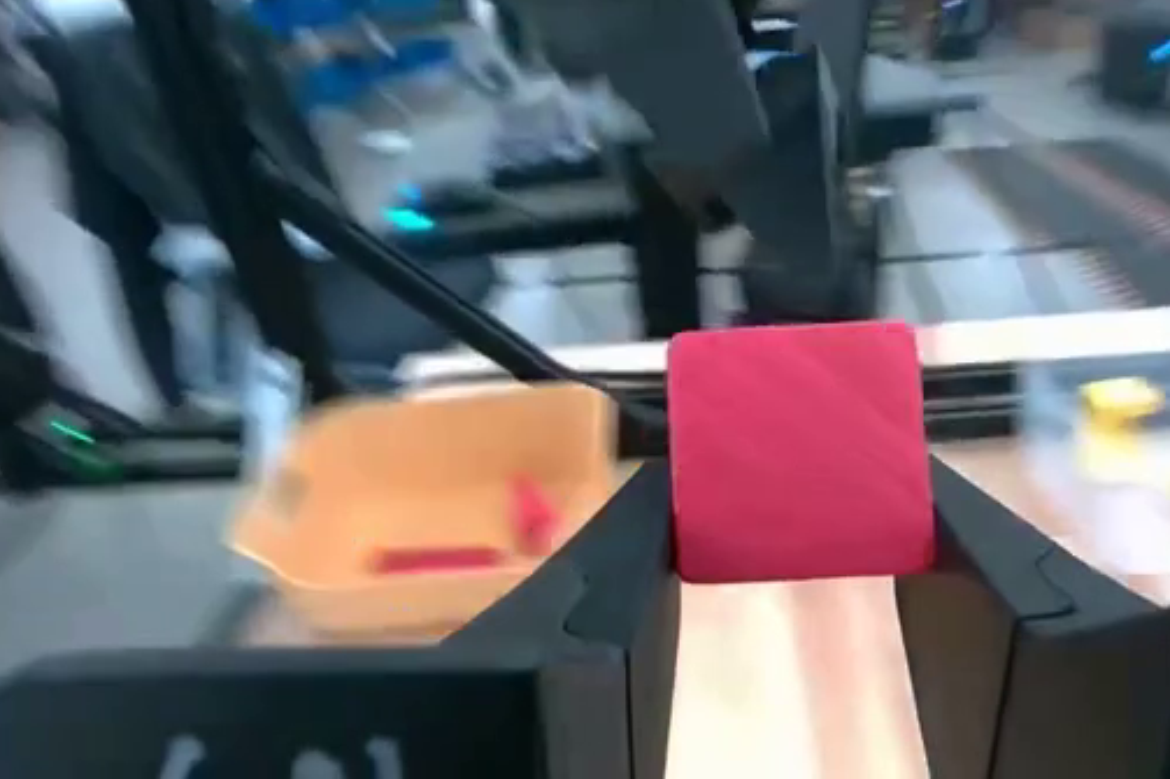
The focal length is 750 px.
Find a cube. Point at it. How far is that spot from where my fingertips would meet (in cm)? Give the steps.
Where the fingertips would meet: at (767, 494), depth ≈ 10.9 cm
Cube: at (798, 447), depth ≈ 8.7 cm
Forward = object depth - fingertip depth = 8.7 - 10.9 = -2.2 cm
Right of the fingertips ≈ 0.2 cm
Down from the fingertips ≈ -0.9 cm
Distance = √(forward² + right² + down²) = √((-2.2)² + 0.2² + (-0.9)²) = 2.4 cm
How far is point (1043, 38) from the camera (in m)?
4.654
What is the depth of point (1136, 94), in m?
4.437
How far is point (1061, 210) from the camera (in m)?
3.373
